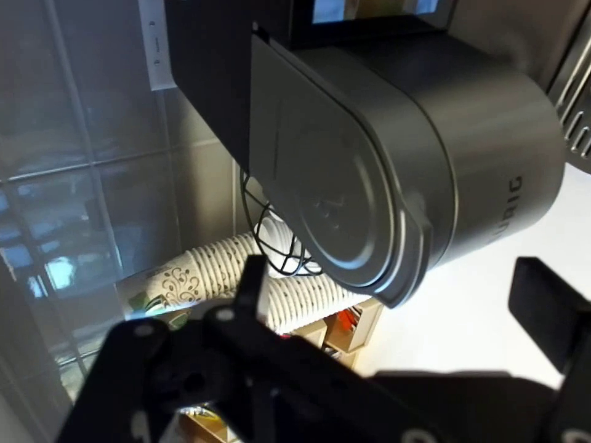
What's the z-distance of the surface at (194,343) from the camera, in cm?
11.3

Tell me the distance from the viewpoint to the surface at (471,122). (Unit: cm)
22.9

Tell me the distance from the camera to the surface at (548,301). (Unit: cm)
13.3

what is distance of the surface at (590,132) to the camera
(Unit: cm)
39.9

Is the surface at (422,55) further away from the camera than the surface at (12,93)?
nope

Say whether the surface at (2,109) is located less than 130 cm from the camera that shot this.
yep

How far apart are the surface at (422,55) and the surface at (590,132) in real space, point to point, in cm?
23.1

